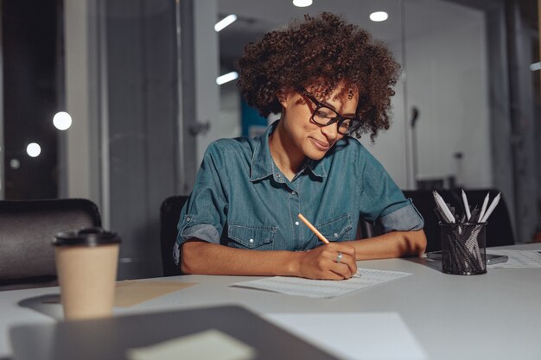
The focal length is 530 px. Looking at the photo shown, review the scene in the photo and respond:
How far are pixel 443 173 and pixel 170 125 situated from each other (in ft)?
8.62

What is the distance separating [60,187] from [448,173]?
3296 mm

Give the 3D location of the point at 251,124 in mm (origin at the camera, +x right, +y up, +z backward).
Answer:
(-322, 916, -8719)

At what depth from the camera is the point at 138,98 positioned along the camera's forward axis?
10.3 feet

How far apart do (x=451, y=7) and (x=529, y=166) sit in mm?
1535

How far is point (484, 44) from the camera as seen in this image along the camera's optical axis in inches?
186

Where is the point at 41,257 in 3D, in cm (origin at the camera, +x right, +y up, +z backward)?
(-55, -19, -127)

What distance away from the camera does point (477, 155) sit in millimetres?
4699

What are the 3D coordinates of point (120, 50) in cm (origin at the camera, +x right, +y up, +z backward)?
(-87, 76, -307)

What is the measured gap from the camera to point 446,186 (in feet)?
15.3

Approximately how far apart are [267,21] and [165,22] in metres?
1.34

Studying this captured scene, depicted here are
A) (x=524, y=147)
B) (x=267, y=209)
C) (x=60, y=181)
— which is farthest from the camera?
(x=524, y=147)

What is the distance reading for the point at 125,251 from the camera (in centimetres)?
306

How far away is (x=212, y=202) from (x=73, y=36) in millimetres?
1981

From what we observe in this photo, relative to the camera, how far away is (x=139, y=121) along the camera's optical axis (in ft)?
10.3

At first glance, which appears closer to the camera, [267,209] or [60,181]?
[267,209]

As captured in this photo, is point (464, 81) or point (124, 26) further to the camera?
point (464, 81)

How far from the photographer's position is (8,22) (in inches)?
108

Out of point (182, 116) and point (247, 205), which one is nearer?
point (247, 205)

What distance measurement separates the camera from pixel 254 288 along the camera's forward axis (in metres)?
0.95

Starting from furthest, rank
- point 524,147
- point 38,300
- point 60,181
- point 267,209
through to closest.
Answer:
1. point 524,147
2. point 60,181
3. point 267,209
4. point 38,300

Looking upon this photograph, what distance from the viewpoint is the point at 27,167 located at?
279 cm

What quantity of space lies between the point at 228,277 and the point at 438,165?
391cm
